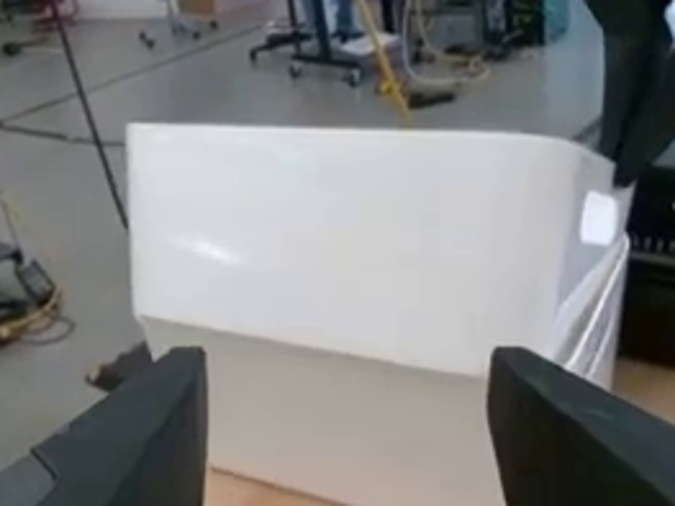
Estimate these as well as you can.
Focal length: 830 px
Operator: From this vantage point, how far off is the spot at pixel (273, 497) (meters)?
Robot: 0.366 m.
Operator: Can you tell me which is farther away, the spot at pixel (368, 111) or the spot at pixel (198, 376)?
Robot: The spot at pixel (368, 111).
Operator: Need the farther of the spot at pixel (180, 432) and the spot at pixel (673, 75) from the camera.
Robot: The spot at pixel (673, 75).
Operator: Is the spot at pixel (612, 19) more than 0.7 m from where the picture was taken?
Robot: No.
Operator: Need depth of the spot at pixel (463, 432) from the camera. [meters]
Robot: 0.300 m.
